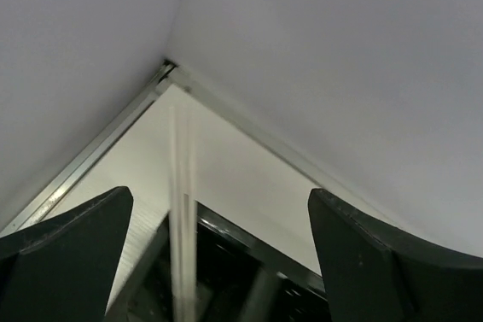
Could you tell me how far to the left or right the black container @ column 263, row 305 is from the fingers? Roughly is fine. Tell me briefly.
Close to 3cm right.
